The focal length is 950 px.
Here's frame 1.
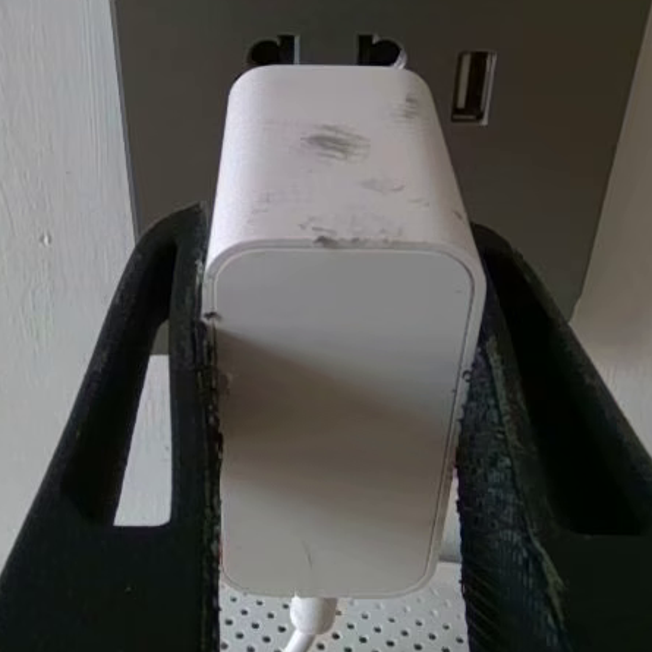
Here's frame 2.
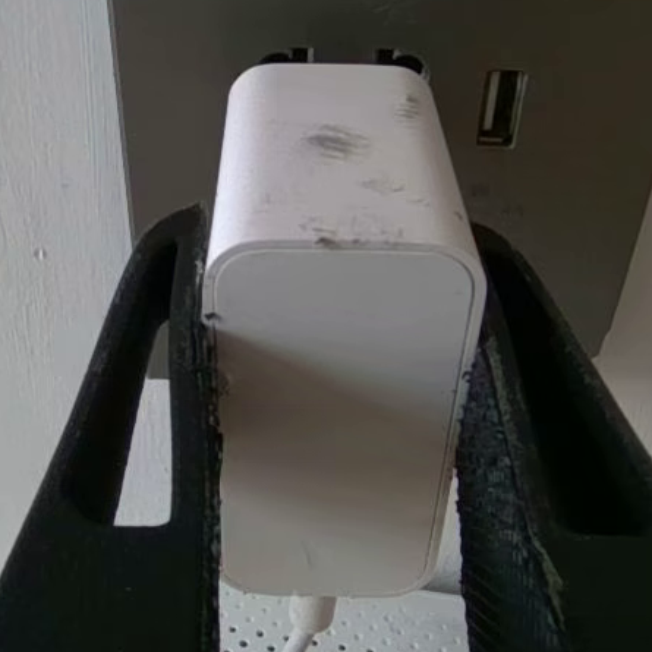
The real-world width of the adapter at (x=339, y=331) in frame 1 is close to 28 millimeters.
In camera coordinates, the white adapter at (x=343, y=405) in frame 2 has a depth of 111 millimeters.
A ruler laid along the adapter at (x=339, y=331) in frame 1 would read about 73 millimeters.
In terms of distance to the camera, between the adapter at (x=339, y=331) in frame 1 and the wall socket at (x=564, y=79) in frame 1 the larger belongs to the wall socket.
